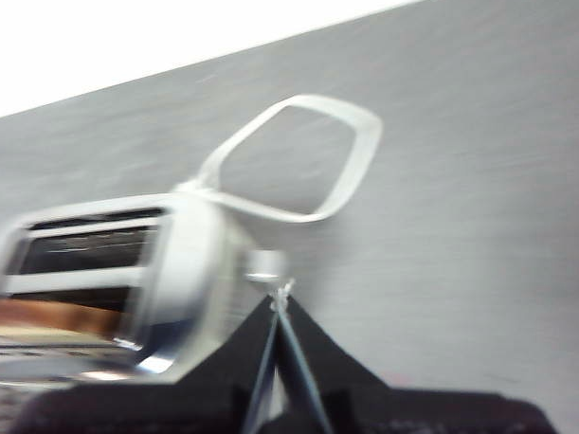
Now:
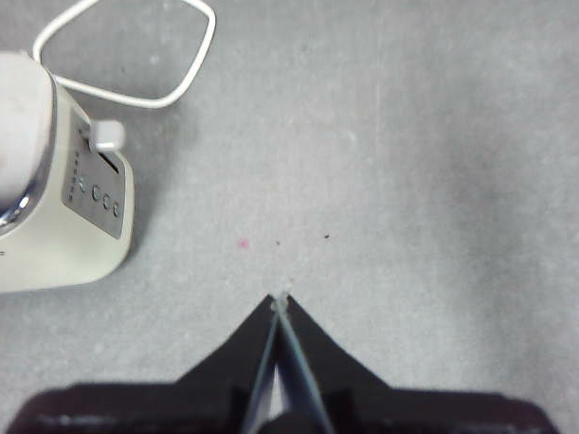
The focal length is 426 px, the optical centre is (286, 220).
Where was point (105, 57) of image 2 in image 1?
[268, 173]
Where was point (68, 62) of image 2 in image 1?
[236, 178]
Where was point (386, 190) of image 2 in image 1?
out of view
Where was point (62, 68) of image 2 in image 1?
[230, 184]
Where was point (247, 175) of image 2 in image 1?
[406, 296]
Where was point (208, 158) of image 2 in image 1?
[362, 274]
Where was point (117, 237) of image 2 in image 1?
hidden
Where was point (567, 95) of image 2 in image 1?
out of view
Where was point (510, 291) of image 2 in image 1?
out of view
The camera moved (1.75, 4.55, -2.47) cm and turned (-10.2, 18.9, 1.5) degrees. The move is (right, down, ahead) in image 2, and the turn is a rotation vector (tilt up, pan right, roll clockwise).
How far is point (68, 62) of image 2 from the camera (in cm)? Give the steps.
Same point in image 1: (236, 178)
Lens distortion: small
With the camera's turn undone = (236, 178) rotated by (10.2, -18.9, -1.5) degrees = (74, 93)
Parallax in y = 93 - 62 = 31 px
Pixels from centre = 93 - 220 = -127 px
Depth = (focal length × move down - pixels from centre × move ahead) / parallax = (426 × 4.55 - (-127) × (-2.47)) / 31 = (1938.3 - 313.69) / 31 = 1624.61 / 31 = 52.4 cm
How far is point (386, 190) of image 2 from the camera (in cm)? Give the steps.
Same point in image 1: out of view, so can't triangulate
Estimated depth ≈ 46.5 cm
